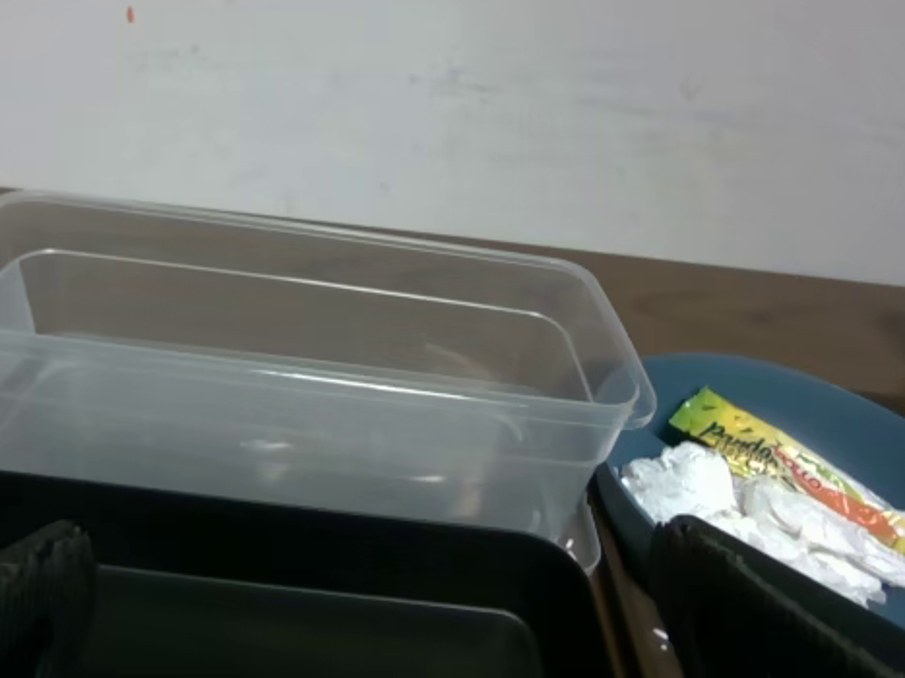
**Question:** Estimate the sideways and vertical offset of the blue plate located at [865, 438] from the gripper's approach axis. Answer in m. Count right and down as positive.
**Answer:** [0.278, 0.136]

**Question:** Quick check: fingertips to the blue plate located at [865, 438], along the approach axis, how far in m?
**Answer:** 0.217

